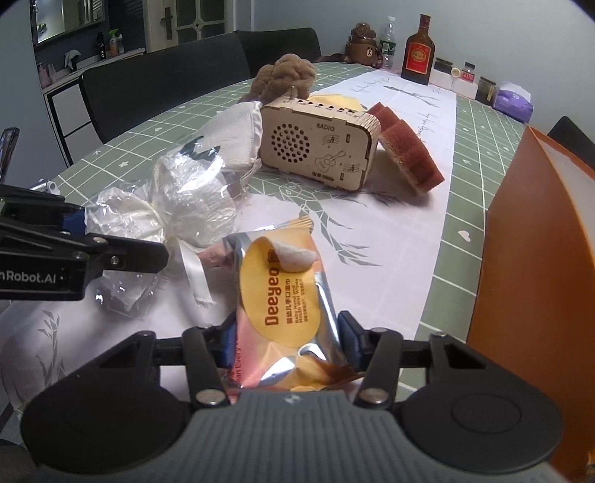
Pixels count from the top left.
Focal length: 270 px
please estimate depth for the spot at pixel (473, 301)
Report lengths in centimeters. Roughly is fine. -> 19 centimeters
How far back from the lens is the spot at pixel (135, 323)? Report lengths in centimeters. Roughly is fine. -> 16 centimeters
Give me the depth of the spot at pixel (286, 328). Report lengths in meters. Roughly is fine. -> 0.12 meters
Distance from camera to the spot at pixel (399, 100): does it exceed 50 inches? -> No
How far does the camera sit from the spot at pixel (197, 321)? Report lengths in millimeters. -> 169 millimeters
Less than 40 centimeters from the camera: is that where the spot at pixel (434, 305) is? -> Yes
